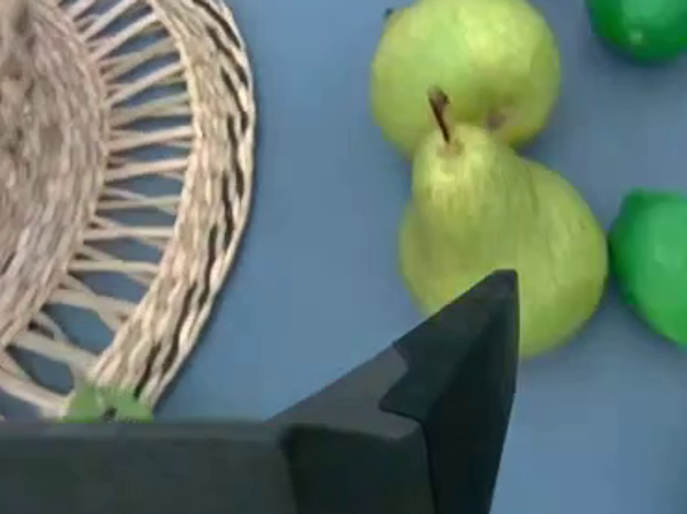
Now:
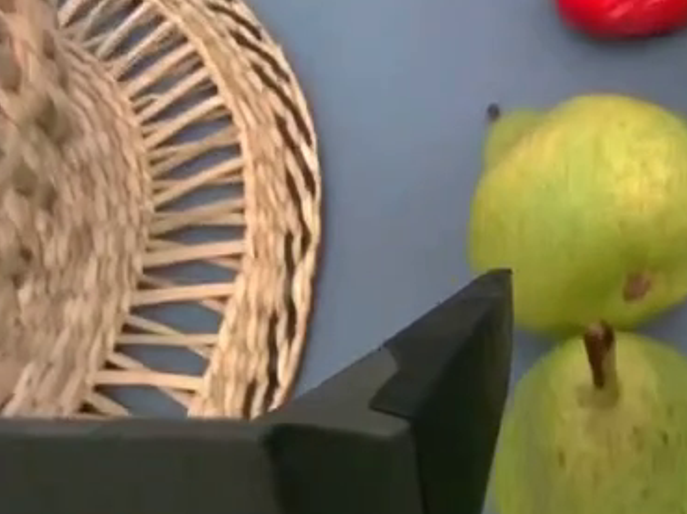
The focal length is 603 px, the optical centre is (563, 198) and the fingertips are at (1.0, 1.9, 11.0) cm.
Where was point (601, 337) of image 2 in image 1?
[440, 100]
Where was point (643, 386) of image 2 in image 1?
[478, 144]
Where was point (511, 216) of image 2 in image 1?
[395, 69]
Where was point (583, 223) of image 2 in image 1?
[446, 68]
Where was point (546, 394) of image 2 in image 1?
[420, 159]
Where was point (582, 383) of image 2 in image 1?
[439, 144]
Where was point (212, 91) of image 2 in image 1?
[147, 10]
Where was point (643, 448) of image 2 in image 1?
[478, 178]
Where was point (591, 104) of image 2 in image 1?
out of view
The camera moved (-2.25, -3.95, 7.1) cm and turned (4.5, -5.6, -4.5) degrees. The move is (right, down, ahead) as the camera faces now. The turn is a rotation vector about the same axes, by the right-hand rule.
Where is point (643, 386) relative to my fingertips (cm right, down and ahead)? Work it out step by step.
In image 1: (478, 144)
Lens distortion: small
Without the rotation = (478, 144) rotated by (-4.5, 5.6, 4.5) degrees = (540, 188)
Shift in y = 188 - 386 = -198 px
Pixels from centre = 188 - 198 = -10 px
Depth = (focal length * move down - pixels from centre * move ahead) / shift = (603 * (-3.95) - (-10) * 7.1) / (-198) = (-2381.85 - (-71)) / (-198) = -2310.85 / (-198) = 11.7 cm
Right of the camera = (x - centre x) * depth / focal length = (643 - 563) * 11.7 / 603 = 1.6 cm
Down from the camera = (y - centre y) * depth / focal length = (386 - 198) * 11.7 / 603 = 3.6 cm
From the fingertips = (right, down, depth) - fingertips = (1.6, 3.6, 11.7) - (1.0, 1.9, 11.0) = (0.6, 1.7, 0.7) cm
Would closing now pinch that exact spot? no
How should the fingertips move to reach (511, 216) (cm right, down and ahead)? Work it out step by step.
In image 1: (395, 69)
Lens distortion: small
Without the rotation = (395, 69) rotated by (-4.5, 5.6, 4.5) degrees = (467, 110)
Shift in y = 110 - 216 = -106 px
Pixels from centre = 110 - 198 = -88 px
Depth = (focal length * move down - pixels from centre * move ahead) / shift = (603 * (-3.95) - (-88) * 7.1) / (-106) = (-2381.85 - (-624.8)) / (-106) = -1757.05 / (-106) = 16.6 cm
Right of the camera = (x - centre x) * depth / focal length = (511 - 563) * 16.6 / 603 = -1.4 cm
Down from the camera = (y - centre y) * depth / focal length = (216 - 198) * 16.6 / 603 = 0.5 cm
From the fingertips = (right, down, depth) - fingertips = (-1.4, 0.5, 16.6) - (1.0, 1.9, 11.0) = (-2.4, -1.4, 5.6) cm
Would closing now pinch that exact spot? no
